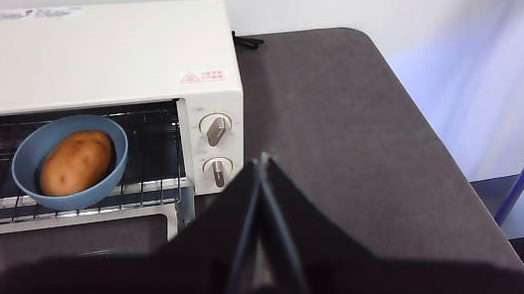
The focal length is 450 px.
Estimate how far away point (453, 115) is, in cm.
126.7
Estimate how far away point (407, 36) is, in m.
1.035
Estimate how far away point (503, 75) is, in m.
1.195
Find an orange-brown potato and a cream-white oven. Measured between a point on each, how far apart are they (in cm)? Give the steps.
Orange-brown potato: pixel (75, 161), depth ≈ 49.8 cm
Cream-white oven: pixel (87, 60), depth ≈ 51.4 cm
Difference in the image plane ≈ 11.3 cm
Depth difference = 51.4 - 49.8 = 1.6 cm
Total distance = √(difference in the image plane² + depth difference²) = √(11.3² + 1.6²) = 11.4 cm
